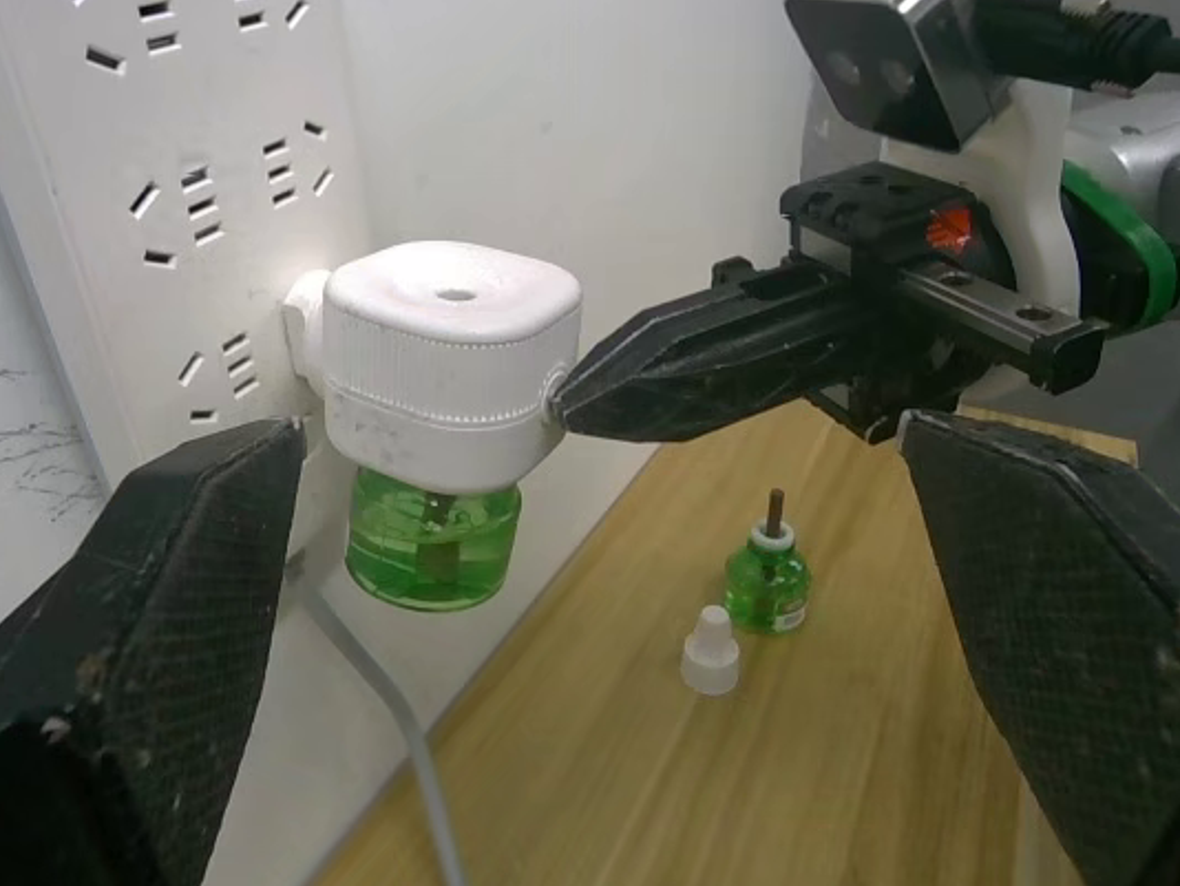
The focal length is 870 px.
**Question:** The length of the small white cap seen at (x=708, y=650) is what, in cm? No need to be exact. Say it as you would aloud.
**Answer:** Four centimetres.

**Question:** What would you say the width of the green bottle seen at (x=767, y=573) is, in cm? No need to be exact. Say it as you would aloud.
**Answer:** Four centimetres.

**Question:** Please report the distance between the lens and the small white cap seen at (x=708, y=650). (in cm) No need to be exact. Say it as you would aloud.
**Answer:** Thirty-nine centimetres.

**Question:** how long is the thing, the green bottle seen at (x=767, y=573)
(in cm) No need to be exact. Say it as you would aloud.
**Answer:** Six centimetres.

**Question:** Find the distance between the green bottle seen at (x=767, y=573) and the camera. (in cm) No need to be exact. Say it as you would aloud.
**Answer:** Forty-three centimetres.

